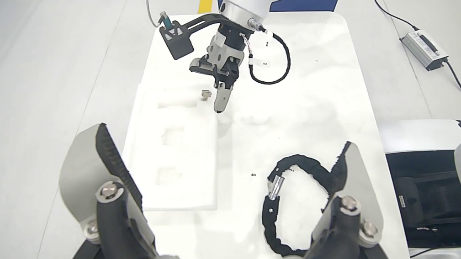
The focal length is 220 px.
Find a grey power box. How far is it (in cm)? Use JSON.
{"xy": [429, 53], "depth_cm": 126.7}
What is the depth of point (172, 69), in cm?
61.4
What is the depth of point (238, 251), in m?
0.40
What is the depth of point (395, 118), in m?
1.18
